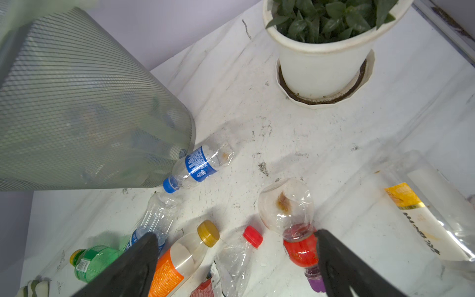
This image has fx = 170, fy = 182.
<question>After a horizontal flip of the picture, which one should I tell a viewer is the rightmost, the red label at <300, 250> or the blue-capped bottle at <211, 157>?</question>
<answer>the blue-capped bottle</answer>
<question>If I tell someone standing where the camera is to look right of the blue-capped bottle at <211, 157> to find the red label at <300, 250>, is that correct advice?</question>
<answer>yes</answer>
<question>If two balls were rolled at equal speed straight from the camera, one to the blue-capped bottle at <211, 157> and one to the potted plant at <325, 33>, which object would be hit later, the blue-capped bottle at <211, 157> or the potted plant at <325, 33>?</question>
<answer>the blue-capped bottle</answer>
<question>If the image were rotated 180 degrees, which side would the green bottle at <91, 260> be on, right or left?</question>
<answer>right</answer>
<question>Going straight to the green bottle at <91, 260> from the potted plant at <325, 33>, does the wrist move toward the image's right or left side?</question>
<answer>left</answer>
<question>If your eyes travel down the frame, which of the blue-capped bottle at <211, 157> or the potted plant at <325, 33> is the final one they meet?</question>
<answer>the blue-capped bottle</answer>
